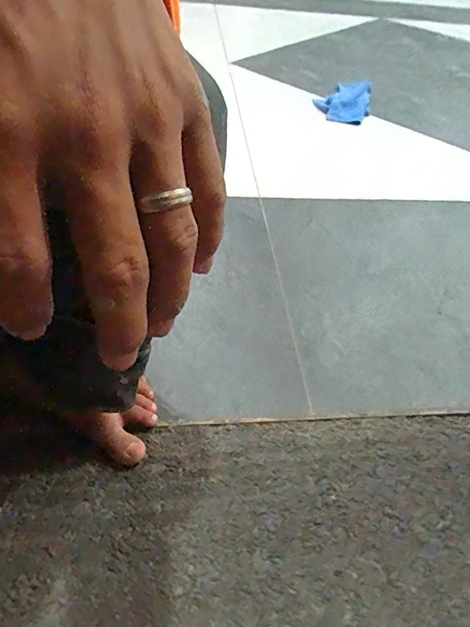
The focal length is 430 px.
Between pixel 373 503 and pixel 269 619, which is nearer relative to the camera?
pixel 269 619

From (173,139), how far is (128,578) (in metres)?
0.409

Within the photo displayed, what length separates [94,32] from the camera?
120 mm

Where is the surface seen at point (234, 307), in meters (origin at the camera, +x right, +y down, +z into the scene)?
(-0.001, -0.009, 0.680)

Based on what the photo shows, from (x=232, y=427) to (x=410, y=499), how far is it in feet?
0.699

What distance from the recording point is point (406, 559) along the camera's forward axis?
17.06 inches

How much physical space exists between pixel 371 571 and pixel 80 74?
18.73 inches

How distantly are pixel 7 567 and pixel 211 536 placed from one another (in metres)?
0.192

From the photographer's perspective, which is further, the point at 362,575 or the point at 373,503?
the point at 373,503

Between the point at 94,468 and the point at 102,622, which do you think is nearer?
the point at 102,622

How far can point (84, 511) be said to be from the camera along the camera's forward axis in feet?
1.449

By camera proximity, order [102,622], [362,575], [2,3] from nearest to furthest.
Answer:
[2,3] < [102,622] < [362,575]

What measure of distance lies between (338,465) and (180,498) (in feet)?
0.603

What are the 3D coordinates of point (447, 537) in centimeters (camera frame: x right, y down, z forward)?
(22.1, 23.3, 45.0)

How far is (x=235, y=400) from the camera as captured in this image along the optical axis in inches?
21.86

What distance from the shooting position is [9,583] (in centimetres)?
39.3

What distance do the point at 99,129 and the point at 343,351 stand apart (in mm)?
550

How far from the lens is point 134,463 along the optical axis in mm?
479

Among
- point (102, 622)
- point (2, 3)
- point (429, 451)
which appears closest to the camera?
point (2, 3)

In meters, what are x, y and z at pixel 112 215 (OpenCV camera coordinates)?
(-0.037, -0.029, 0.129)

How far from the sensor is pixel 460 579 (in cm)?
42.3

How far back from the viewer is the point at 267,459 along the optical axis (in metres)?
0.500

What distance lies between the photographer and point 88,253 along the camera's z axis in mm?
131
